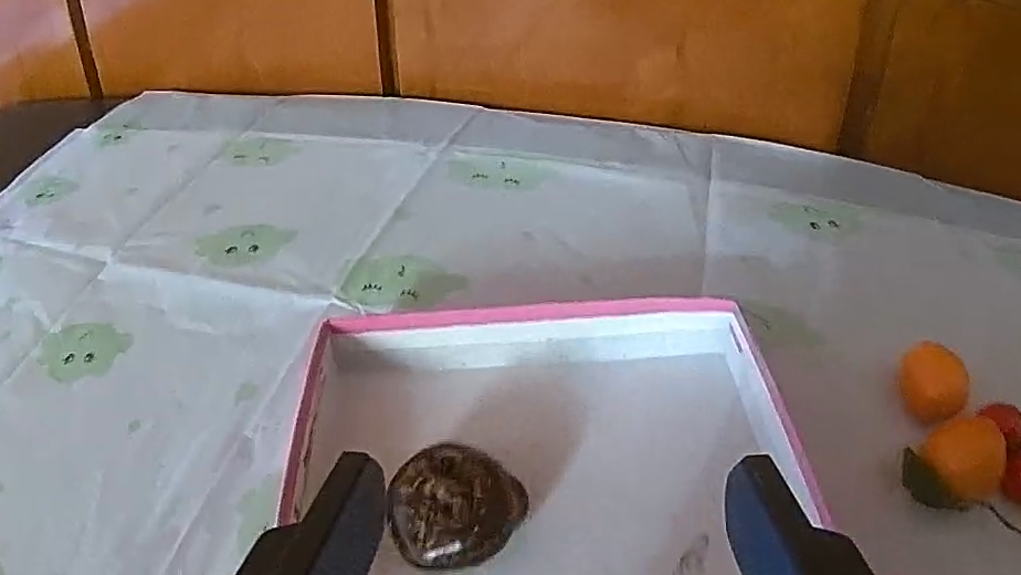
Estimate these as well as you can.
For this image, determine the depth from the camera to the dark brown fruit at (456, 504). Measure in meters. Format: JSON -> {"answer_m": 0.223}
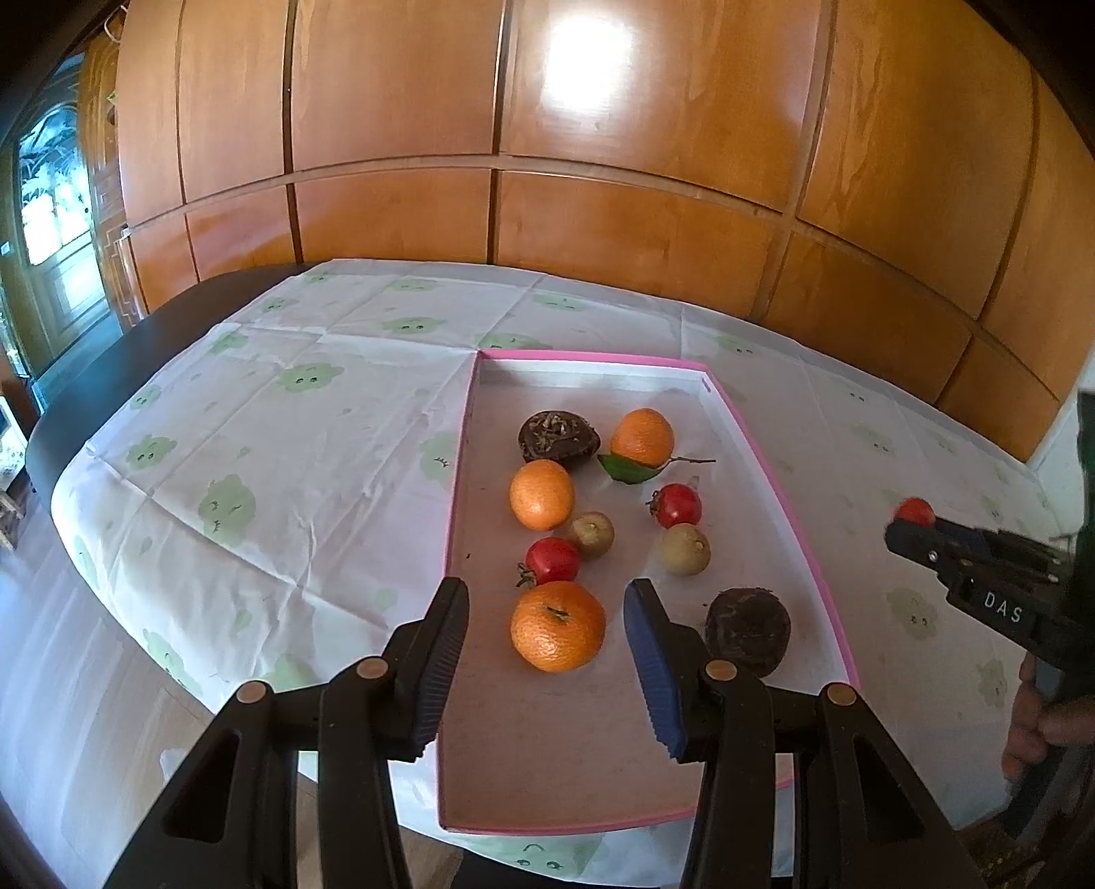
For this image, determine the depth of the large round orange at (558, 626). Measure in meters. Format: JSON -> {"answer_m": 0.158}
